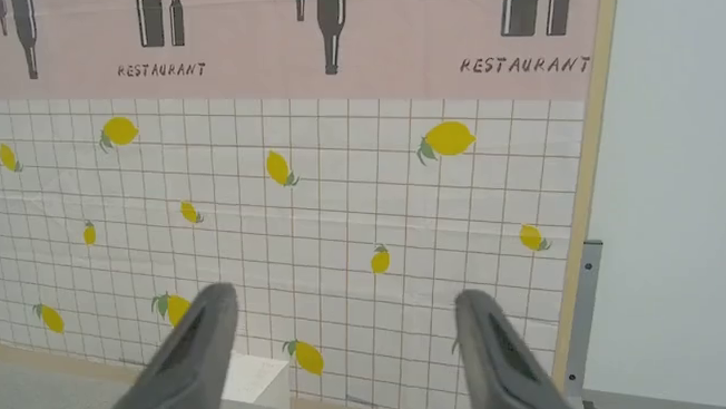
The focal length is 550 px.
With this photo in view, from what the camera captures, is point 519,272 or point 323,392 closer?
point 519,272

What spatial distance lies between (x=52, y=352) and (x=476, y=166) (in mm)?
1001

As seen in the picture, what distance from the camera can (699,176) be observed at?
0.926 metres

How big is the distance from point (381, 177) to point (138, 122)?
1.513 feet

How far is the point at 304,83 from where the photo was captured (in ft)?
2.939

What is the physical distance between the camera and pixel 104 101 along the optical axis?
99.4cm

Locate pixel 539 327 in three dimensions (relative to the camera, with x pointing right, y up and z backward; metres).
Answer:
(0.274, -0.193, -0.861)

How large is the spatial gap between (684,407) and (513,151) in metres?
0.600

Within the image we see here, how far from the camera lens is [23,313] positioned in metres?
1.157

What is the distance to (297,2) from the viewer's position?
87.7 cm

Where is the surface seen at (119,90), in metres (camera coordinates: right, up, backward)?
(-0.443, 0.206, -0.981)

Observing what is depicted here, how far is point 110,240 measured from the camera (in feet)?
3.453

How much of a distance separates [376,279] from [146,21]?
59.5cm

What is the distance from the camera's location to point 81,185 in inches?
41.11

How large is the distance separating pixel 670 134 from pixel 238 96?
0.709m

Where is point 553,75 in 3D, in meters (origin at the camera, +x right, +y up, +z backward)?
(0.265, 0.179, -0.802)

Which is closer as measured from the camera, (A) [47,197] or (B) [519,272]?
(B) [519,272]

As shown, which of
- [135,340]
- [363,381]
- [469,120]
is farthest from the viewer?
[135,340]

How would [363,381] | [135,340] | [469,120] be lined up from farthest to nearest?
[135,340], [363,381], [469,120]

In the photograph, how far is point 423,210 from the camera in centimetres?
87.9

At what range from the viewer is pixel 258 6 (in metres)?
0.891

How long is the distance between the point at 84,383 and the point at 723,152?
972 mm

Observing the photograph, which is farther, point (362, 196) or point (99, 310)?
point (99, 310)
